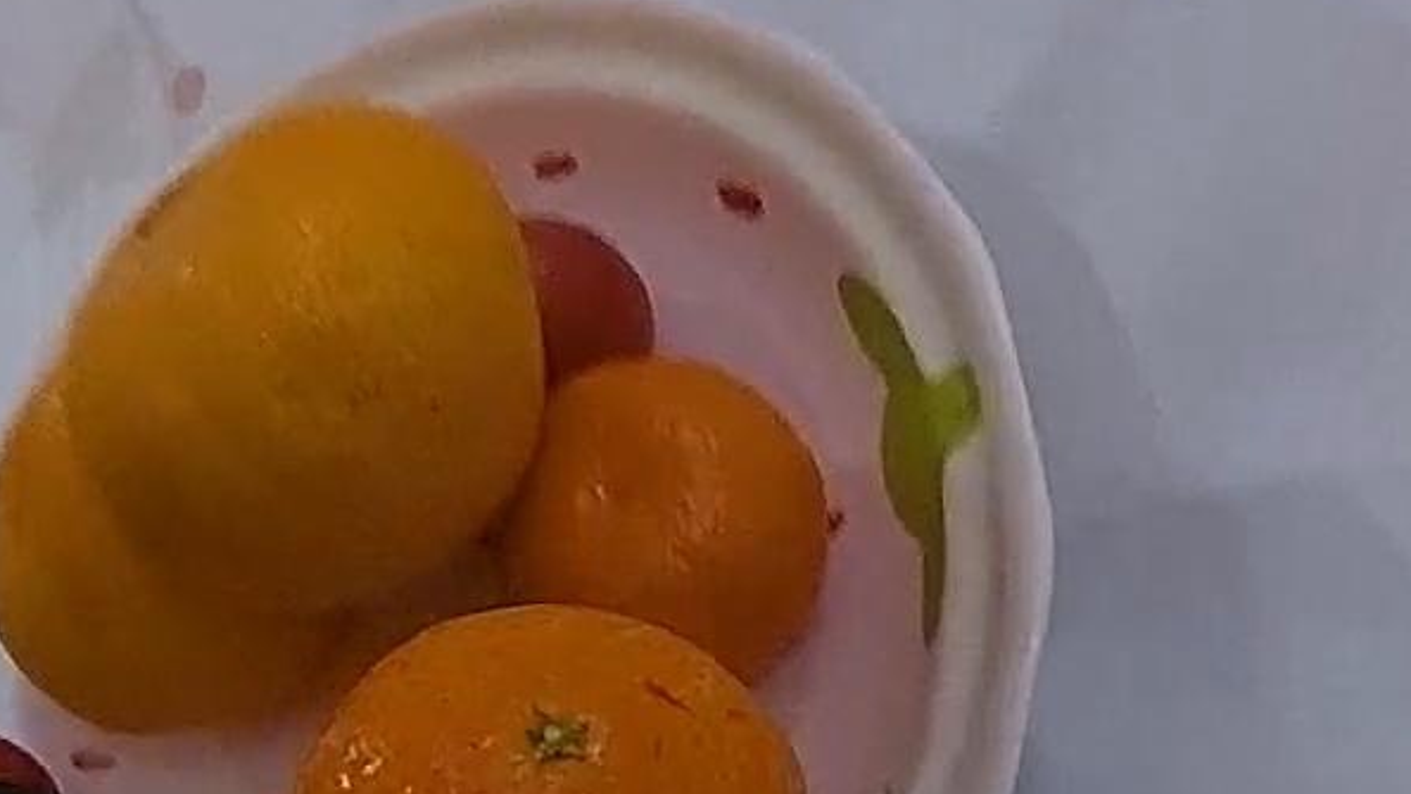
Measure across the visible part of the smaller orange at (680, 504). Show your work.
Actual span ≈ 3.7 cm
Edges: (536, 455), (828, 555)
Apparent span = √((828 − 536)² + (555 − 455)²) = 309 px
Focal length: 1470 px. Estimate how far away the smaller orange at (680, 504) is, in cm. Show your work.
Distance = focal length × actual span / apparent span = 1470 × 3.7 / 309 = 17.6 cm
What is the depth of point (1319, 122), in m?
0.153
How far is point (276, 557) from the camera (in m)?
0.168
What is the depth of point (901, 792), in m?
0.162
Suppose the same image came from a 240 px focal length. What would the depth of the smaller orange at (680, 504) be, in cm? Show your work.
Distance = focal length × actual span / apparent span = 240 × 3.7 / 309 = 2.9 cm
